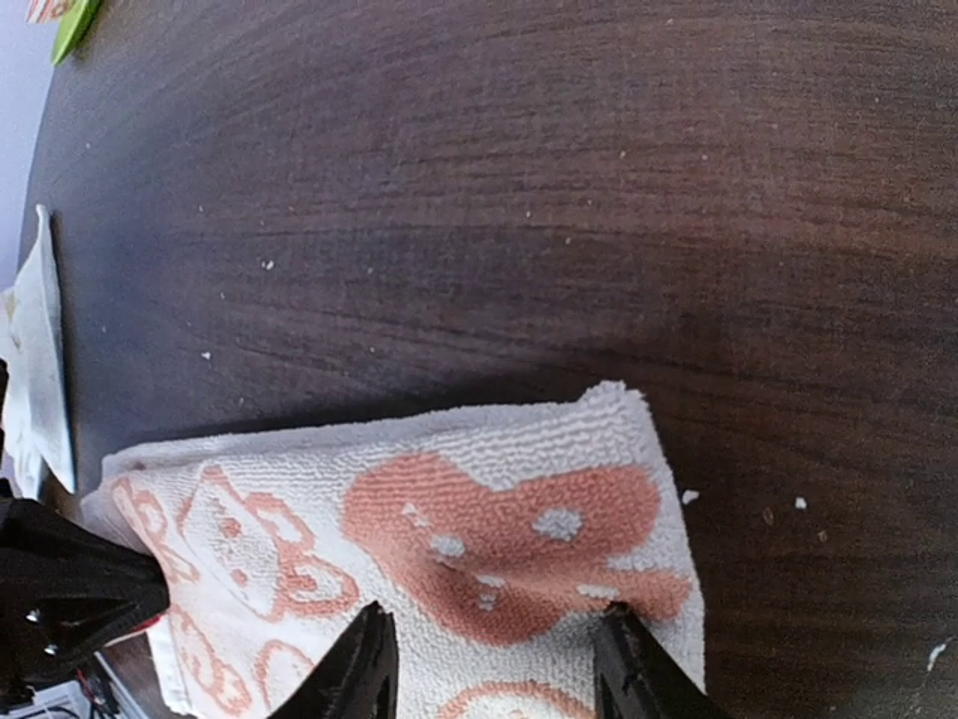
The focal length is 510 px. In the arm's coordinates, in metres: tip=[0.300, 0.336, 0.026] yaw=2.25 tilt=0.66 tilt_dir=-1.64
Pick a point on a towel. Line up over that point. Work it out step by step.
Towel: at (494, 525)
Going straight down, the gripper lands at: (508, 616)
Offset right in the picture ≈ 0.000 m
Offset up in the picture ≈ 0.023 m
Picture right, in the arm's axes = (cos(yaw), sin(yaw)) = (cos(2.25), sin(2.25)) = (-0.628, 0.778)
Picture up, in the arm's axes = (-sin(yaw), cos(yaw)) = (-0.778, -0.628)
Move = offset right * picture right + offset up * picture up = 0.000 * (-0.628, 0.778) + 0.023 * (-0.778, -0.628) = (-0.018, -0.014) m
New position = tip + move = (0.300, 0.336) + (-0.018, -0.014) = (0.282, 0.322) m
Length of the move = sqrt((-0.018)^2 + (-0.014)^2) = 0.023 m
Lined up before the move (within 0.02 m)? 0.023 >= 0.02, so no
